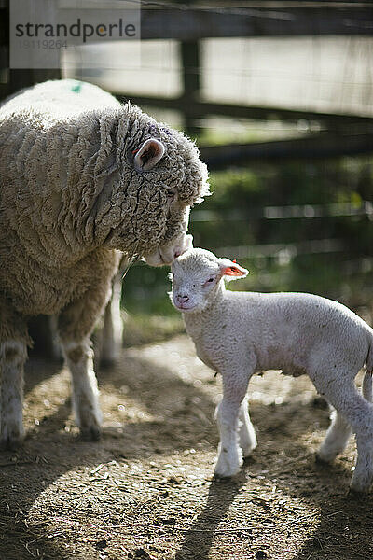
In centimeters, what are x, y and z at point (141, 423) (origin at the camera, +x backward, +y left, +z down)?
(-402, 28, 88)

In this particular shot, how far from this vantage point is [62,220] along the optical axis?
3.23m

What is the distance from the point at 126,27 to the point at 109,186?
1981 mm

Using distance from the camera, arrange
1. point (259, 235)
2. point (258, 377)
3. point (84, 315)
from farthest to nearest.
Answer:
point (259, 235), point (258, 377), point (84, 315)

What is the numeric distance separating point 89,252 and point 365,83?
456 cm

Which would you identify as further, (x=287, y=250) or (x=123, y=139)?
(x=287, y=250)

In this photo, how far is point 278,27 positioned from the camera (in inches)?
198

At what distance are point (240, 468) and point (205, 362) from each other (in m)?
0.55

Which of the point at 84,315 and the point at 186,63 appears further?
the point at 186,63

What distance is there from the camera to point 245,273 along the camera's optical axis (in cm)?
312

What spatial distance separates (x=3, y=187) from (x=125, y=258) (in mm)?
1067

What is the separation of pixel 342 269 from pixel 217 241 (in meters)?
1.28

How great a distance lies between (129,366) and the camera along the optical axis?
4891mm

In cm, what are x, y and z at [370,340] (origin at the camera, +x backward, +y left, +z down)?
(-311, -87, 29)

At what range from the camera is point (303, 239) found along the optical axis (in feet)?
22.6

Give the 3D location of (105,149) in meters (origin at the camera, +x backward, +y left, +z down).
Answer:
(-3.09, 0.38, -0.61)

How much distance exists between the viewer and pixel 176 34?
4.59 meters

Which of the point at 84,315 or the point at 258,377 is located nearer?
the point at 84,315

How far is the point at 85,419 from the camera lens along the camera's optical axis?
3.72 m

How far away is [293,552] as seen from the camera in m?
2.69

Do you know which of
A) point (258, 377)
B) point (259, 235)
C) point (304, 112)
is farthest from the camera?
point (259, 235)

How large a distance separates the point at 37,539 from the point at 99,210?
4.86ft

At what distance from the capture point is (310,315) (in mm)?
3123
